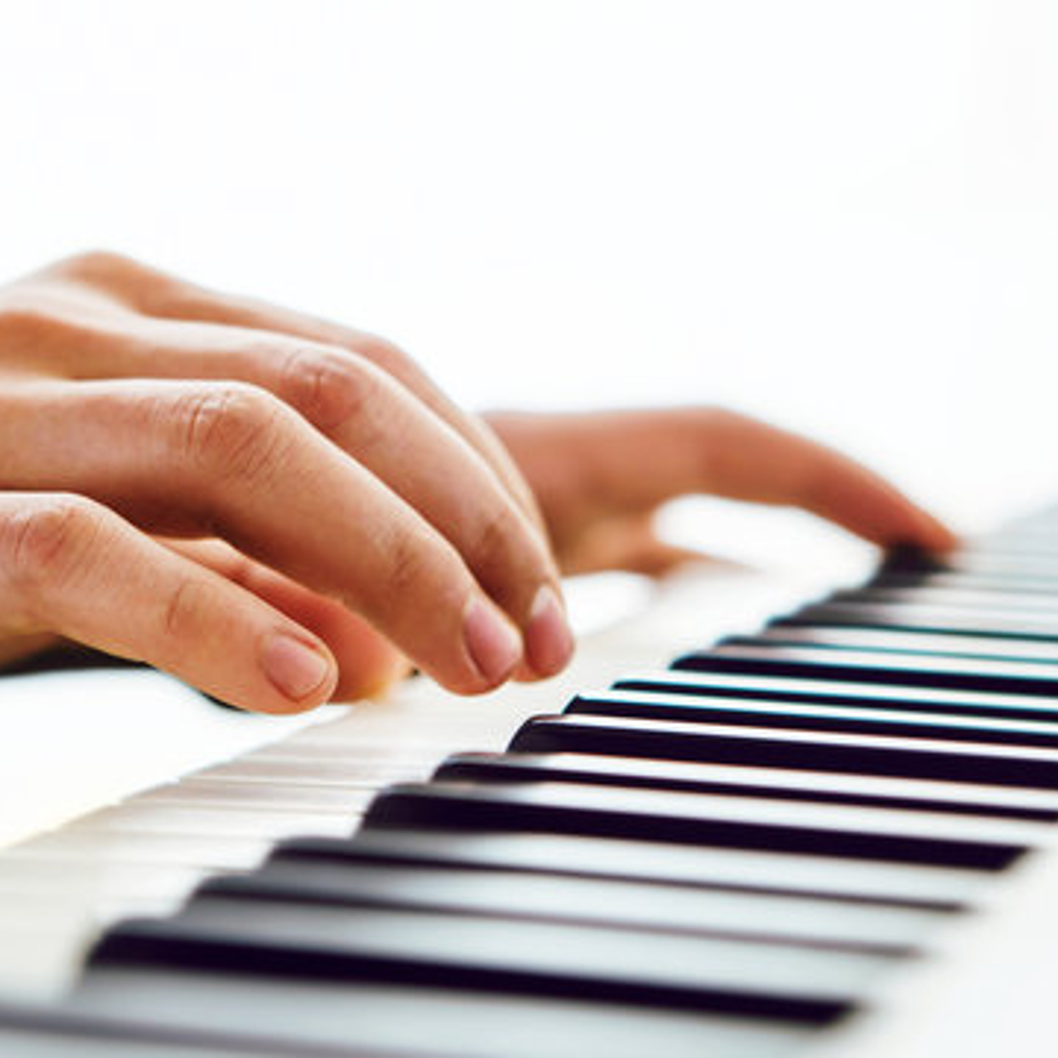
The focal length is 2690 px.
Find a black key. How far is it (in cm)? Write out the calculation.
Location: (498, 959)
Opposite edges: (104, 936), (868, 983)
Apparent size = √((868 - 104)² + (983 - 936)²) = 765 px
Actual size ≈ 8.8 cm
Depth = focal length · actual size / apparent size = 2690 · 8.8 / 765 = 30.9 cm
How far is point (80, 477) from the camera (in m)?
0.425
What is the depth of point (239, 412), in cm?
41.1
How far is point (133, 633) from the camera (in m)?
0.400
